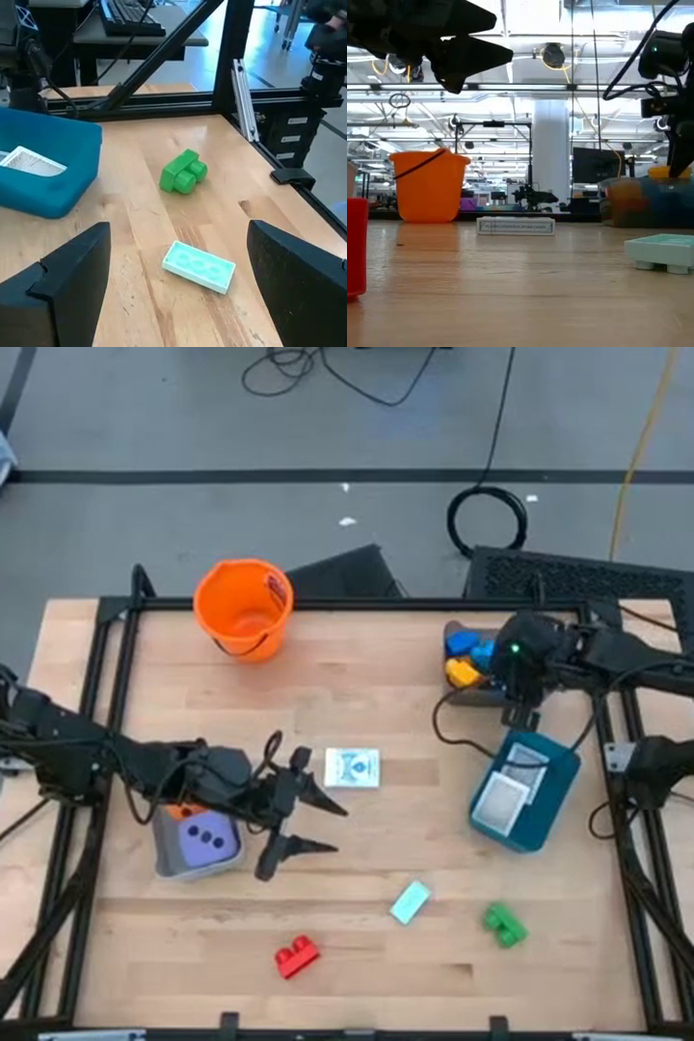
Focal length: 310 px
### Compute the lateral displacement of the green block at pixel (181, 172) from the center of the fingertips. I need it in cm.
right 3

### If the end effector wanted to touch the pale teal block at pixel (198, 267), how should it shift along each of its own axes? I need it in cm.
right 4, then down 13, then forward 15

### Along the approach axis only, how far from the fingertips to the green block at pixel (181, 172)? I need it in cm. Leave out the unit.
28

